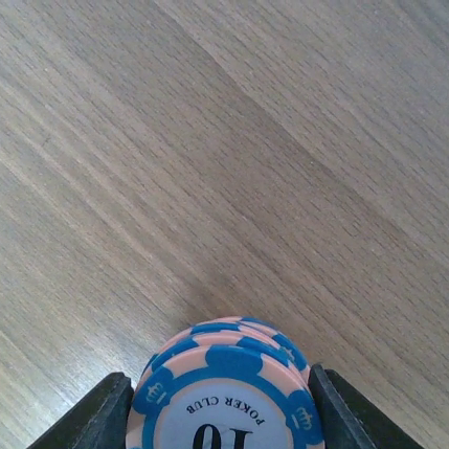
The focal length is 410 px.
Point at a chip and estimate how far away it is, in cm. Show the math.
Location: (224, 426)
Edge pixels: (128, 422), (319, 423)
Size in pixels = √((319 − 128)² + (423 − 422)²) = 191 px
Real size ≈ 3.8 cm
Distance = focal length × real size / size in pixels = 410 × 3.8 / 191 = 8.2 cm
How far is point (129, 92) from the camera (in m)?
0.119
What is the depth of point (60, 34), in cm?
12.1
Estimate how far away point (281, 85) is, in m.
0.116
